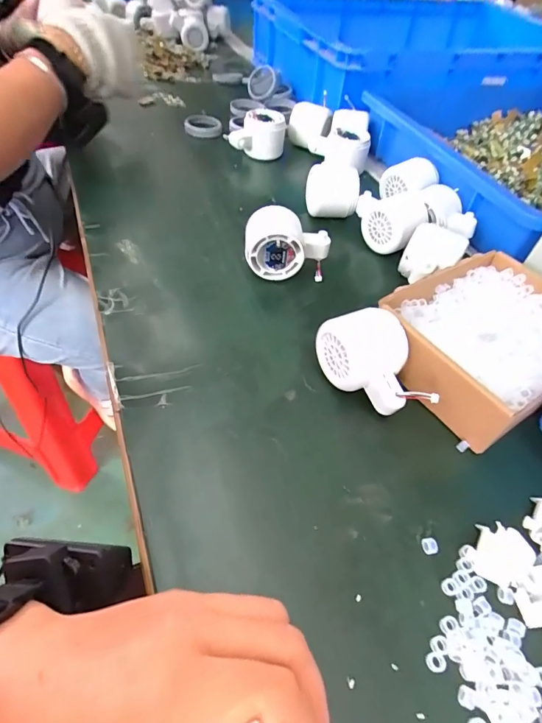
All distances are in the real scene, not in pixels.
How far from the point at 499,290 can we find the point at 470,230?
0.094m

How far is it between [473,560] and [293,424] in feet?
0.479

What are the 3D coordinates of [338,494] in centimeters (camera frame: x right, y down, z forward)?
(4.6, 9.1, 28.6)

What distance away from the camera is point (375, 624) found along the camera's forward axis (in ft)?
0.778

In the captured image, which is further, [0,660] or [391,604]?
[391,604]

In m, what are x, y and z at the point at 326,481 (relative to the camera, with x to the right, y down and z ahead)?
(0.039, 0.084, 0.292)

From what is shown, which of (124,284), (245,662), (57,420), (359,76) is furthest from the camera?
(57,420)

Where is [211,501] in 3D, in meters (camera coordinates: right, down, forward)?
(-0.038, 0.091, 0.269)

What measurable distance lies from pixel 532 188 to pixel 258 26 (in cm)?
64.0

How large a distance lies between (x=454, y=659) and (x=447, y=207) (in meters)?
0.428

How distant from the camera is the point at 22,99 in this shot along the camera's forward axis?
0.453 metres

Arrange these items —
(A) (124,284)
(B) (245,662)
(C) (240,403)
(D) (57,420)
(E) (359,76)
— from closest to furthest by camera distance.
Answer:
(B) (245,662)
(C) (240,403)
(A) (124,284)
(E) (359,76)
(D) (57,420)

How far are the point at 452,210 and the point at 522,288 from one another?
0.132m

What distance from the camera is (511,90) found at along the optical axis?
0.735 meters

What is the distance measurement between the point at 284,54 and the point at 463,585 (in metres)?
0.930

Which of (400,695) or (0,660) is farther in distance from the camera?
(400,695)

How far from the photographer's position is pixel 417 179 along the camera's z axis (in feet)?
1.668

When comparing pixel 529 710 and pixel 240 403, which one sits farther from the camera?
pixel 240 403

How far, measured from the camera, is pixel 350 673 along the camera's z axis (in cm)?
22.0

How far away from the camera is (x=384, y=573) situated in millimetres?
256

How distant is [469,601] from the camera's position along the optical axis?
9.72 inches

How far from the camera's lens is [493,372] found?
1.129 feet

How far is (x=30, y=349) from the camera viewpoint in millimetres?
624
